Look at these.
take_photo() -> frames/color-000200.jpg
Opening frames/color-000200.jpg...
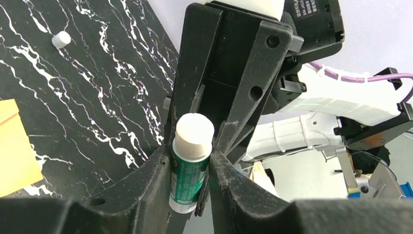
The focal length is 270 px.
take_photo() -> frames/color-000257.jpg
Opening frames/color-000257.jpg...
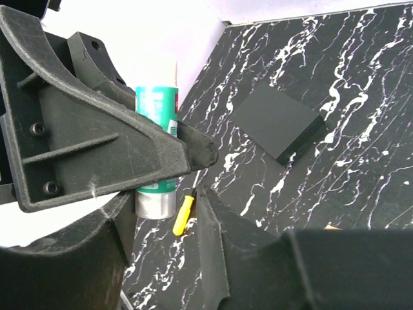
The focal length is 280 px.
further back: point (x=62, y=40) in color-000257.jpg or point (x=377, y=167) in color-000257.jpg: point (x=377, y=167) in color-000257.jpg
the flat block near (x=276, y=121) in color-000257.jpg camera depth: 51 centimetres
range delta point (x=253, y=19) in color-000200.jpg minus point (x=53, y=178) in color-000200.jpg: -18 centimetres
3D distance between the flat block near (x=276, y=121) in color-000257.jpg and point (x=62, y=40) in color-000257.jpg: 40 centimetres
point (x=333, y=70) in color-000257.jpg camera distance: 51 centimetres
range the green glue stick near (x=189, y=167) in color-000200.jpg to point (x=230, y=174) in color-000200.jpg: 4 centimetres
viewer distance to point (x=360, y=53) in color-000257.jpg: 49 centimetres
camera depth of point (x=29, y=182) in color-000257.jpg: 12 centimetres
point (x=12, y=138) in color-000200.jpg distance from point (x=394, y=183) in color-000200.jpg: 94 centimetres
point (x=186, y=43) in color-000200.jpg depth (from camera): 17 centimetres
